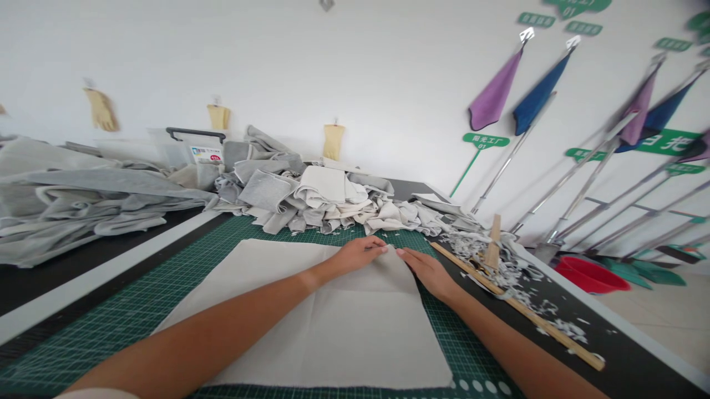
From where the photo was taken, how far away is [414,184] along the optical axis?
1.24 meters

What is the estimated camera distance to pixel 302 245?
43.6 centimetres

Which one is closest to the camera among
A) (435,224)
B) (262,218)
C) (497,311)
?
(497,311)

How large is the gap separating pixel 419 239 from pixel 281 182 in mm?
491

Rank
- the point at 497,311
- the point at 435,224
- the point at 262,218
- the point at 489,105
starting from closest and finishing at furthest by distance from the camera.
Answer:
the point at 497,311
the point at 262,218
the point at 435,224
the point at 489,105

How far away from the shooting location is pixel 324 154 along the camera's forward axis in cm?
119.1

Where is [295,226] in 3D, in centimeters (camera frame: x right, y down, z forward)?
(-16.5, 11.1, 50.0)

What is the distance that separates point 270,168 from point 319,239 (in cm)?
35.5

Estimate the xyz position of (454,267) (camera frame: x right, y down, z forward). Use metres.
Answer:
(0.269, 0.243, 0.446)

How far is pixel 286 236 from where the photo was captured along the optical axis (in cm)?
47.2

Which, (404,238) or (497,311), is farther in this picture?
(404,238)

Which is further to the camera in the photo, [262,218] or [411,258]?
[262,218]

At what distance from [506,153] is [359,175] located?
1260 millimetres

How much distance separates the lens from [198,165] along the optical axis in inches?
23.02

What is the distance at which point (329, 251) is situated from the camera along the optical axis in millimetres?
425

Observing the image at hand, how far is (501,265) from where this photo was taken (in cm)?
46.7

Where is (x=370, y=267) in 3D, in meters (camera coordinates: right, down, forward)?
(0.044, 0.214, 0.395)

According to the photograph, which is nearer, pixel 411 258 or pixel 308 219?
pixel 411 258

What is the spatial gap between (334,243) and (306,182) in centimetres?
25.8

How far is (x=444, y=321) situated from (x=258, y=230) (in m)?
0.49

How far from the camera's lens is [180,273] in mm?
328

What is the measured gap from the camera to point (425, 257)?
358 millimetres

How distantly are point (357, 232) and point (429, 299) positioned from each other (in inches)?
10.57
